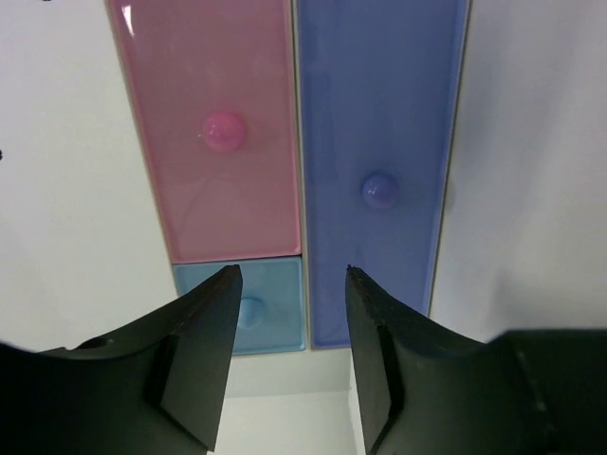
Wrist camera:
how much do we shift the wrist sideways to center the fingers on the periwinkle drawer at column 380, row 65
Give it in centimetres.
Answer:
Maybe 4.4 cm right.
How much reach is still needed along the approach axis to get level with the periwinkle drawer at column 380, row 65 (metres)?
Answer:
Around 0.095 m forward.
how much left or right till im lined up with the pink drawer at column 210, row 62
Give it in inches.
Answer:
Maybe 1.5 in left.
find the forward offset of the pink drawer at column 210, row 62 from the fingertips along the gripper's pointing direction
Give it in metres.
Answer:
Around 0.088 m to go.
